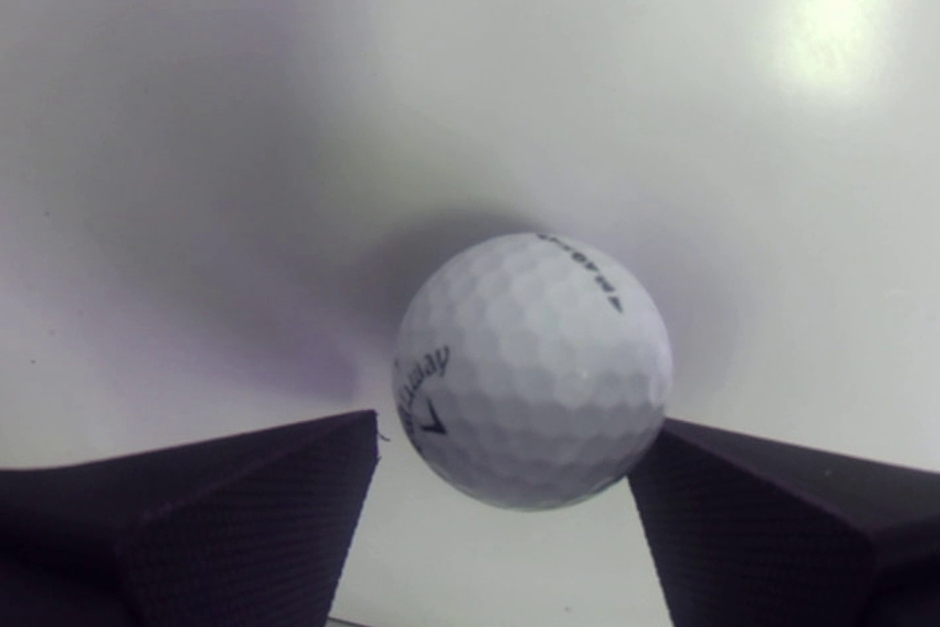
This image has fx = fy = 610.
Prompt: Quick check: width of the white golf ball @ <531, 370>, in centimetres? Just the number.
Response: 4.8

Prompt: What's the range from the camera to the white golf ball @ <531, 370>, in centimetres? Just the number.
Response: 9.5

